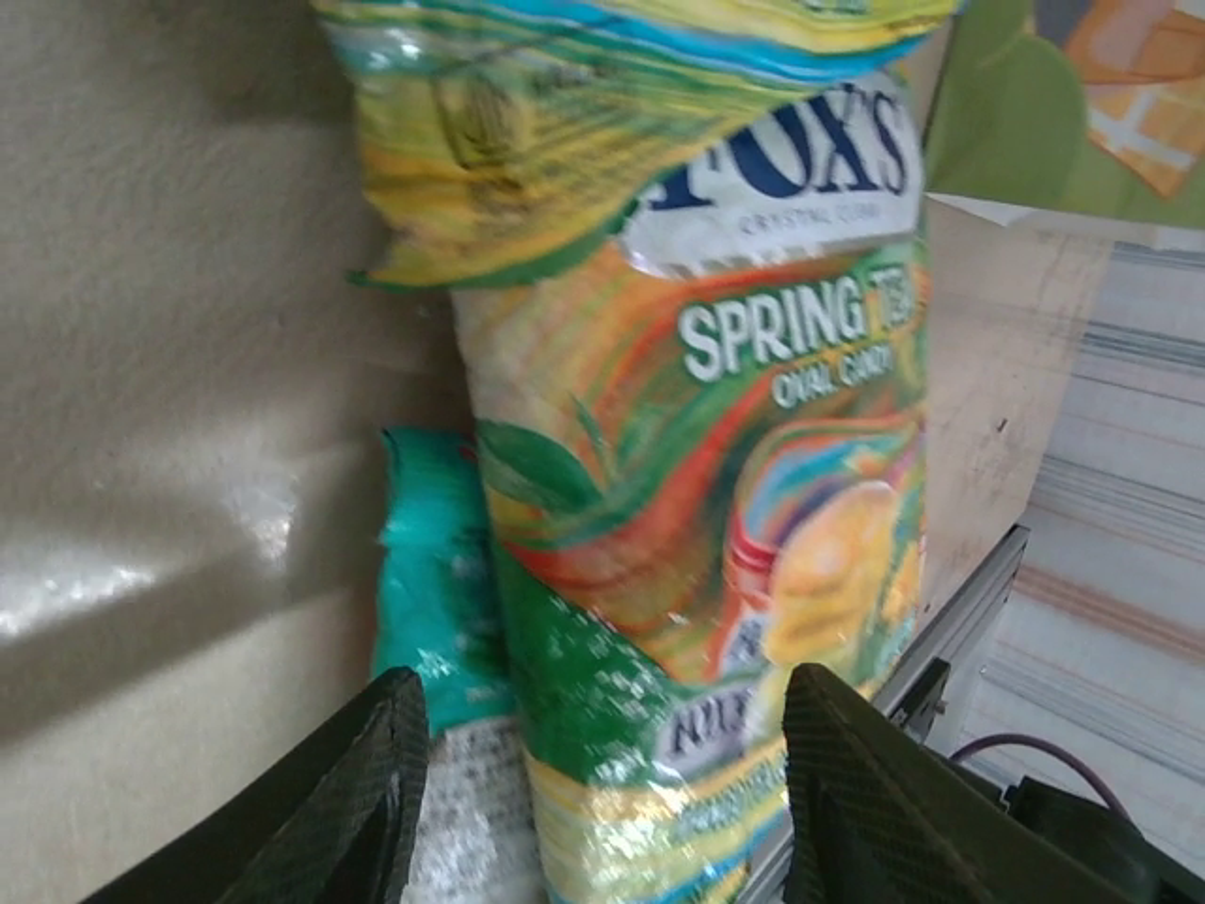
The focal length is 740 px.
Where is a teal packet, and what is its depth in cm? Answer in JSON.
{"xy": [437, 597], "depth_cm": 10.2}
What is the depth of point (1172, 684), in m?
0.61
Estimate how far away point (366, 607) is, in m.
0.11
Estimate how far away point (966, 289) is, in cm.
28.5
